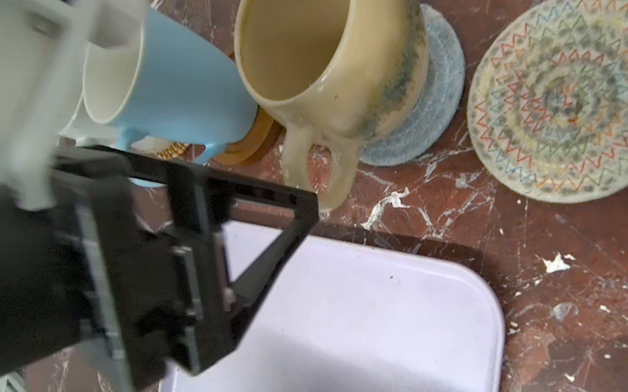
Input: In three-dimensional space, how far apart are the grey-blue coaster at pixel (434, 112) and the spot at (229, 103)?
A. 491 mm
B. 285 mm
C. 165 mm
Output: C. 165 mm
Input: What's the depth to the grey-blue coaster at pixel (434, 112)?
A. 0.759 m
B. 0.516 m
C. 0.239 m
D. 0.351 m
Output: C. 0.239 m
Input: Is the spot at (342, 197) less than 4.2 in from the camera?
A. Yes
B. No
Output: B. No
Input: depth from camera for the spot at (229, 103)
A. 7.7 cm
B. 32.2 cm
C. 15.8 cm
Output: B. 32.2 cm
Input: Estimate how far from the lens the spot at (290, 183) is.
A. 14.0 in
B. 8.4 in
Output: B. 8.4 in
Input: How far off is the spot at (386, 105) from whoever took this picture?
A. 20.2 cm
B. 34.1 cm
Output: A. 20.2 cm
